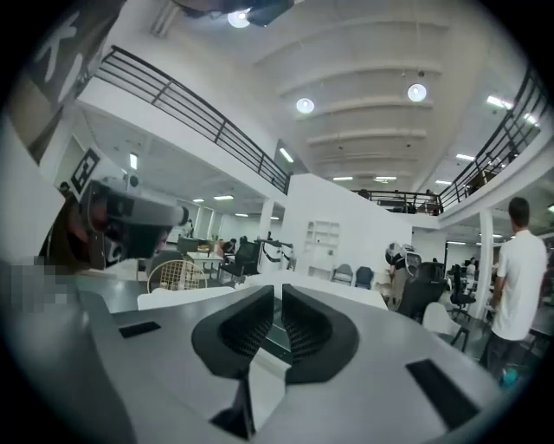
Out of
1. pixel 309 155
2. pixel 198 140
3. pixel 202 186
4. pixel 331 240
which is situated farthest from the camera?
pixel 309 155

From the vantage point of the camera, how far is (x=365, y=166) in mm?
6430

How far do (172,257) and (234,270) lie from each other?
127.3cm

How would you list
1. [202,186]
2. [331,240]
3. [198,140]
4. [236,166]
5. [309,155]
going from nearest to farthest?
[198,140] < [236,166] < [331,240] < [202,186] < [309,155]

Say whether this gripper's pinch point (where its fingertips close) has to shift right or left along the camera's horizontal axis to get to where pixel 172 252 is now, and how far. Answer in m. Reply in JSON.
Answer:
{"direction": "left", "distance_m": 1.115}

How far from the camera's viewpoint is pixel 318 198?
4.081m

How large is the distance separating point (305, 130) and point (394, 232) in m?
5.612

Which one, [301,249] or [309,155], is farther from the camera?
[309,155]

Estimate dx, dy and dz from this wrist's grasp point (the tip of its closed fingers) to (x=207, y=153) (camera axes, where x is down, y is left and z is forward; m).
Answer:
(-1.375, 1.354, 2.107)

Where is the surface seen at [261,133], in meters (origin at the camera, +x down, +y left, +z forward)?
(-2.817, 0.483, 3.732)

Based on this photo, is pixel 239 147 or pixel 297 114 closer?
pixel 239 147

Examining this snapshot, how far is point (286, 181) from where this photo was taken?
4884mm

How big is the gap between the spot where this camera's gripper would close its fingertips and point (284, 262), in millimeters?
3614

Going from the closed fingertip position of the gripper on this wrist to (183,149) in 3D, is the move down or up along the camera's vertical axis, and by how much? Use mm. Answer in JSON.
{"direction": "up", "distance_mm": 1313}

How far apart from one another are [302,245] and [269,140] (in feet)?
12.036

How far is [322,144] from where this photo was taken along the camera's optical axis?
233.86 inches

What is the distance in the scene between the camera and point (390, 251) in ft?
9.081

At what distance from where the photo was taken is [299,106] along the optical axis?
305.8cm

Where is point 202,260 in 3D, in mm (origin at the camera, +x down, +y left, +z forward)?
(789, 1492, 2376)

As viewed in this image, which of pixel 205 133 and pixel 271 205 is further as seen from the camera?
pixel 271 205

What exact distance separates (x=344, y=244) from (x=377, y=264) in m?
1.077

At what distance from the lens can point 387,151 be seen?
4770mm

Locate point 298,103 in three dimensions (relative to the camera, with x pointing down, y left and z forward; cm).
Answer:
(-342.3, -62.0, 300.6)

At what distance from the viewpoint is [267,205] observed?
13.216ft

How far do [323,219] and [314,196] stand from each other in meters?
0.845

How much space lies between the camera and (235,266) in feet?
8.222

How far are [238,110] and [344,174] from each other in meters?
7.076
